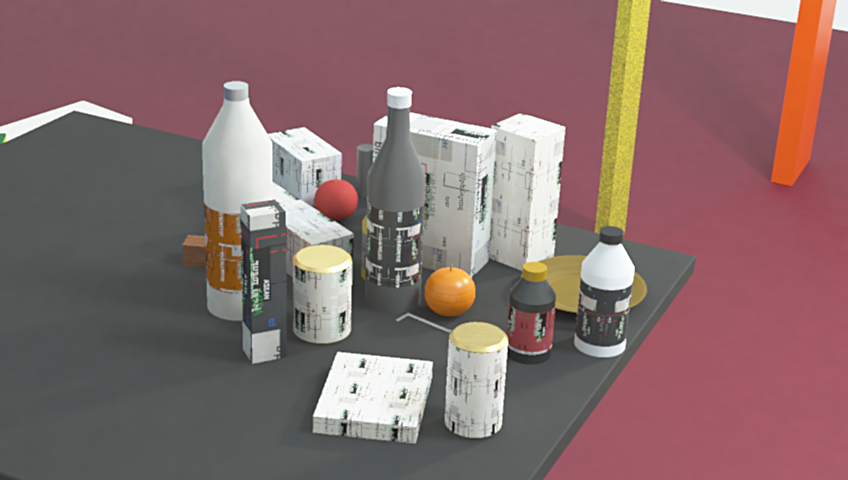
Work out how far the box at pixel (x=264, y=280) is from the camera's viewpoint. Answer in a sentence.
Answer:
The picture puts the box at pixel (x=264, y=280) at a depth of 1.70 m.
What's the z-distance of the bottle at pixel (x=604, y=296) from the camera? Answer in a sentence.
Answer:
From the viewpoint of this photo, the bottle at pixel (x=604, y=296) is 1.75 m away.
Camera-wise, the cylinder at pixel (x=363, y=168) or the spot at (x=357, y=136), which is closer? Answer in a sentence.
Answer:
In the depth comparison of the cylinder at pixel (x=363, y=168) and the spot at (x=357, y=136), the closer one is the cylinder at pixel (x=363, y=168).
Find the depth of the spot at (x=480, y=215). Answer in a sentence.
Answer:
From the lens, the spot at (x=480, y=215) is about 1.95 m away.
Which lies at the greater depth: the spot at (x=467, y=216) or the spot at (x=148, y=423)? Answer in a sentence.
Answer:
As for the spot at (x=467, y=216) and the spot at (x=148, y=423), the farther away is the spot at (x=467, y=216).
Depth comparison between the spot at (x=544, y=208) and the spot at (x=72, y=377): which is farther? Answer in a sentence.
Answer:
Ranking the spot at (x=544, y=208) and the spot at (x=72, y=377) by depth, the farther comes out as the spot at (x=544, y=208).
